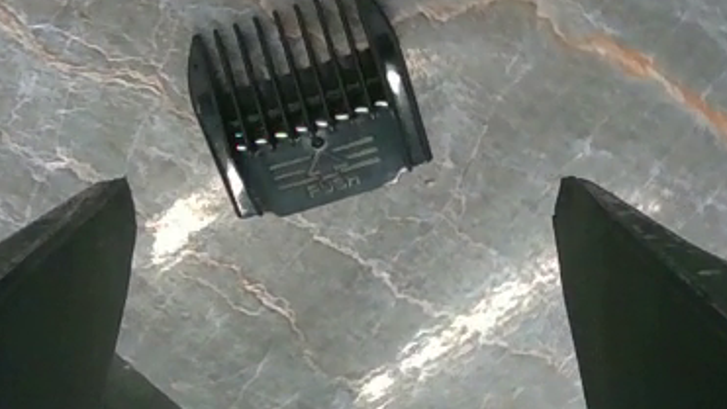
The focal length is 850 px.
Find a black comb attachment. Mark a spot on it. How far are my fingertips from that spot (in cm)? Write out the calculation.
Where the fingertips would meet: at (343, 204), depth ≈ 14.9 cm
Black comb attachment: at (302, 96), depth ≈ 19.4 cm
Ahead = object depth − fingertip depth = 19.4 − 14.9 = 4.5 cm
Right of the fingertips ≈ -1.0 cm
Down from the fingertips ≈ -1.9 cm
Distance = √(ahead² + right² + down²) = √(4.5² + (-1.0)² + (-1.9)²) = 5.0 cm
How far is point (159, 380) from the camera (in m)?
0.233
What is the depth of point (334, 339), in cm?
23.2
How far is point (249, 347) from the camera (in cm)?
23.1
